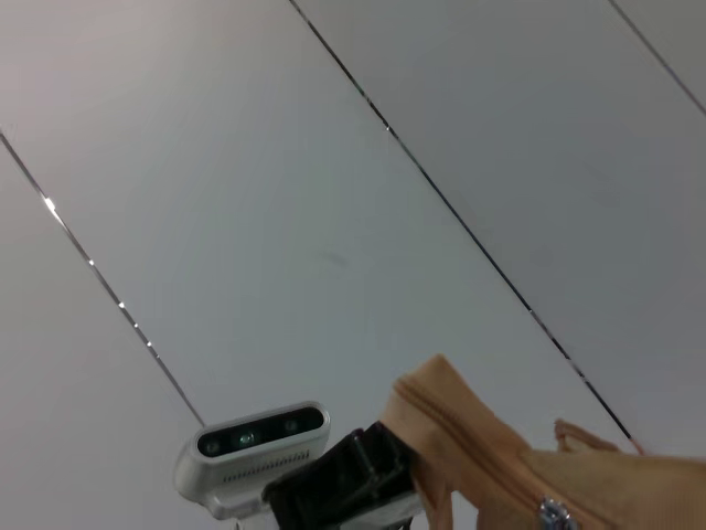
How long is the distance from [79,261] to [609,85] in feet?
2.129

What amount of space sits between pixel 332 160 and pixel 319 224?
0.290 ft

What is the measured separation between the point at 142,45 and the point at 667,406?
0.792 m

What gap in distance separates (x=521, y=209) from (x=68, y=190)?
550mm

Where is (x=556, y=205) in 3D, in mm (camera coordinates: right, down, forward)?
(239, -74, 818)

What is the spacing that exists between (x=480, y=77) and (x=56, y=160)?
52.4 cm

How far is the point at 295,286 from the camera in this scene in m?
0.823

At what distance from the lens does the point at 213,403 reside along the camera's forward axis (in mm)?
780

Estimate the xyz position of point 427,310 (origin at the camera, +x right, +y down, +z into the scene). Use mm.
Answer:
(85, 56, 843)

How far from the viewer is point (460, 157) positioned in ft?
2.799

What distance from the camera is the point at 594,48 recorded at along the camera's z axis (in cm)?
78.0

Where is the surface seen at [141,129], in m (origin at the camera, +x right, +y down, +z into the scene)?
(-0.272, -0.170, 0.836)

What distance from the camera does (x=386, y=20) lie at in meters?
0.852

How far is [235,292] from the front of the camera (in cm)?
81.0

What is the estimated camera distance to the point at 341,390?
80.5 centimetres

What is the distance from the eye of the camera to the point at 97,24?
85.6cm

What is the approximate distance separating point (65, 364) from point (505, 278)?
1.775 ft

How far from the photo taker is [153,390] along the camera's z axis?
77.5 centimetres
